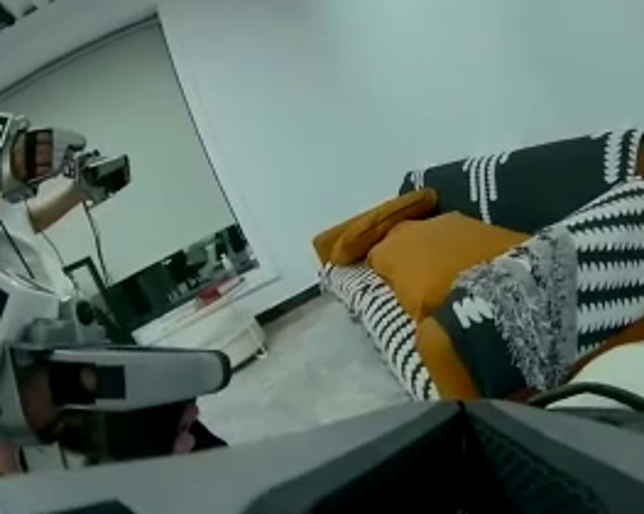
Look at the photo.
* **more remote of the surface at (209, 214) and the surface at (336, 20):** the surface at (209, 214)
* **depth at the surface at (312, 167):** 2.89 meters
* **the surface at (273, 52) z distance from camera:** 2.74 meters
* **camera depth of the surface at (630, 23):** 0.49 meters
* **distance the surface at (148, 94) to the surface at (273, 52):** 1.04 meters
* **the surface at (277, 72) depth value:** 2.77 meters
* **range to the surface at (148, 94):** 2.87 meters
